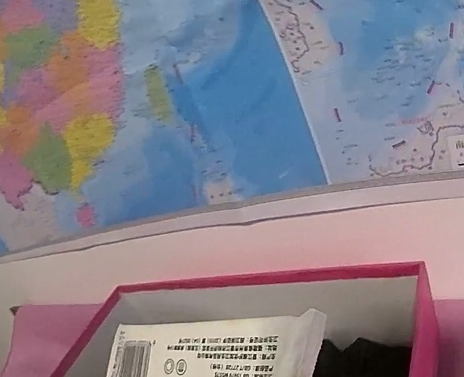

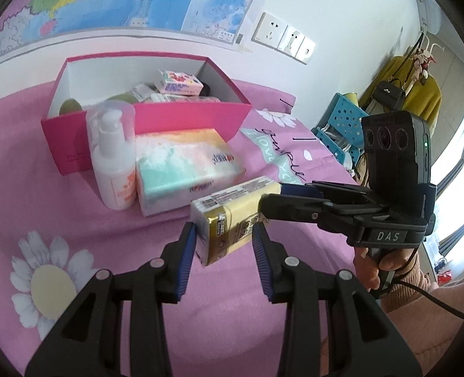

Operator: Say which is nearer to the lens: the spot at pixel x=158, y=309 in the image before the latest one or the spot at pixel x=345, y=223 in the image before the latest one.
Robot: The spot at pixel x=345, y=223 in the image before the latest one is nearer the lens.
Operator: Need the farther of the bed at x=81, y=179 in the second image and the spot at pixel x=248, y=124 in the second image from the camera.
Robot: The spot at pixel x=248, y=124 in the second image, by depth.
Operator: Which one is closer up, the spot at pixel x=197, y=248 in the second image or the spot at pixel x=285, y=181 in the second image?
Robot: It's the spot at pixel x=197, y=248 in the second image.
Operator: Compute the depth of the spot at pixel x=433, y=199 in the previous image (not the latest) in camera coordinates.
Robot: About 24.4 centimeters from the camera.
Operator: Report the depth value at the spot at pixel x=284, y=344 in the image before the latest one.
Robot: It's 11.7 centimeters away.
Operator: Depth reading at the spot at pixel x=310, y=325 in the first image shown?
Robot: Close to 11.8 centimeters.
